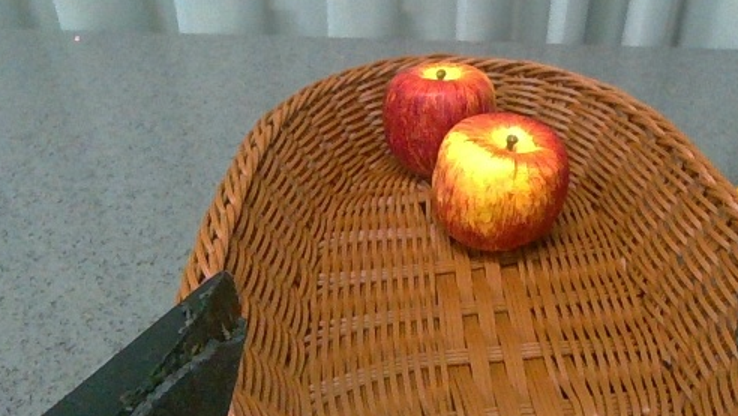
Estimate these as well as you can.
Query: up/down in my cam frame to face the basket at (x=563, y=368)
Result: down
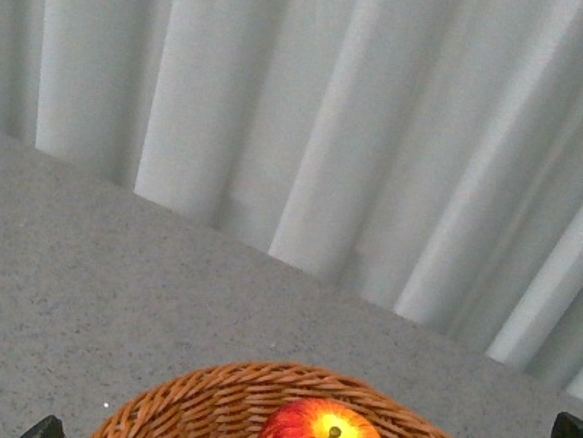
Query: up/down in my cam frame to face the apple basket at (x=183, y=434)
Result: down
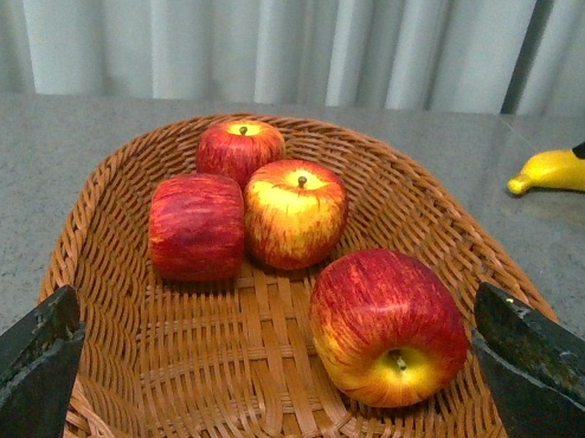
Query: up/down in my cam frame to face the apple basket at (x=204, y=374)
Result: down
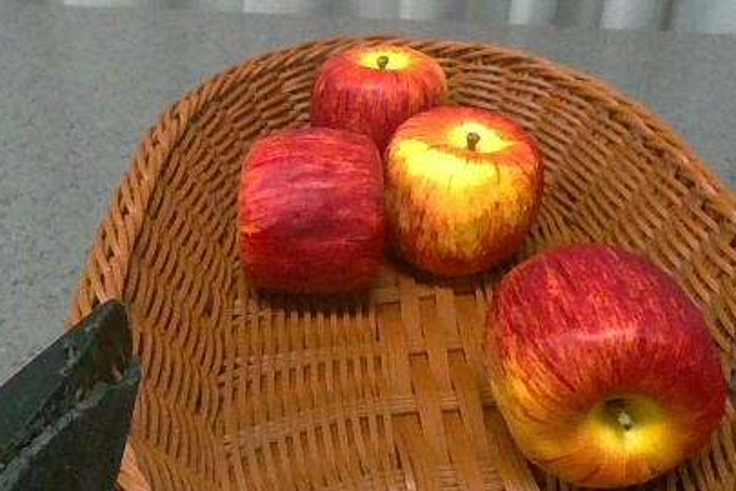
Query: up/down in my cam frame to face the apple basket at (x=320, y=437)
Result: down
